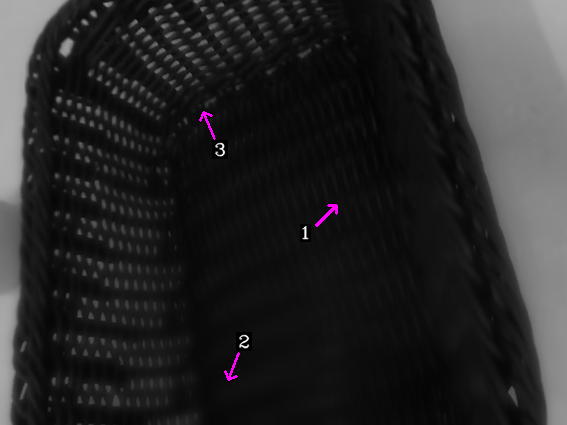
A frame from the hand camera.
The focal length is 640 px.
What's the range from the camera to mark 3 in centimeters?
40.6 cm
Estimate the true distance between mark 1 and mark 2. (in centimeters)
11.0 cm
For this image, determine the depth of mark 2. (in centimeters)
34.5 cm
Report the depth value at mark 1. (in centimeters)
34.6 cm
